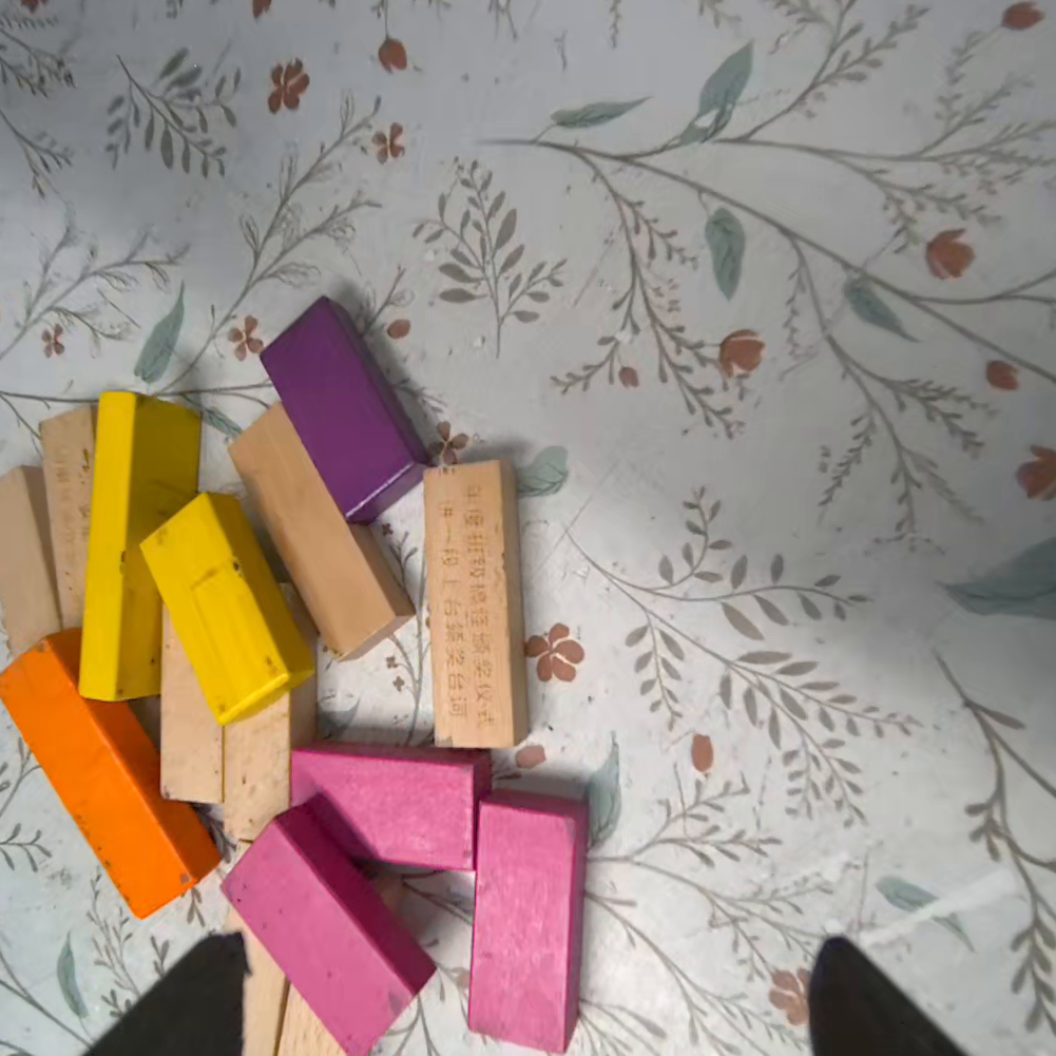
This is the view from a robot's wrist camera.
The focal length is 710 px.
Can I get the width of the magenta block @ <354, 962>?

~0.033m.

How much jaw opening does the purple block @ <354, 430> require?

~0.032m.

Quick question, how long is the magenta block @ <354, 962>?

~0.060m.

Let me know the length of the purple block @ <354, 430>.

~0.061m.

